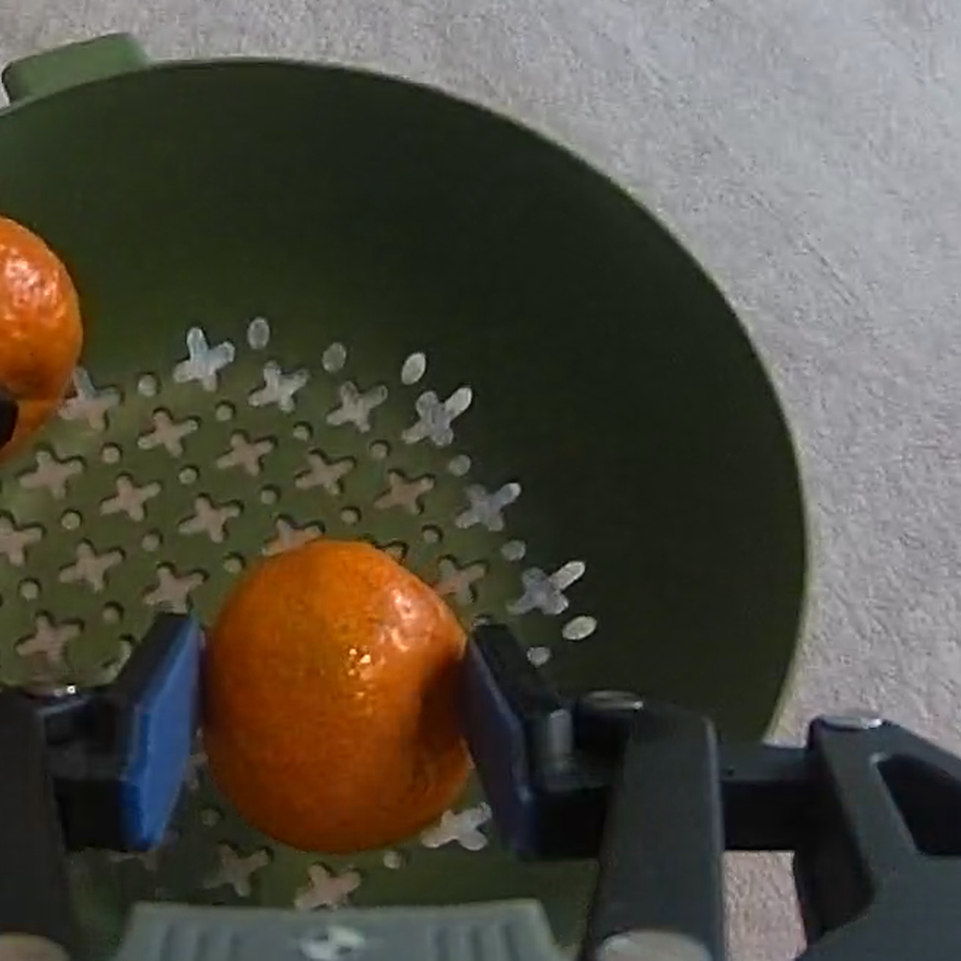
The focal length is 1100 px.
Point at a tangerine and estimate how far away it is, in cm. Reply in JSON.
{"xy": [331, 654], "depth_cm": 13.7}
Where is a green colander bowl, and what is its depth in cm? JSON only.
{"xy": [371, 311], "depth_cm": 28.0}
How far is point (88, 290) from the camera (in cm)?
26.2
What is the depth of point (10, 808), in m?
0.077
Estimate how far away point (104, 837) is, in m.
0.095
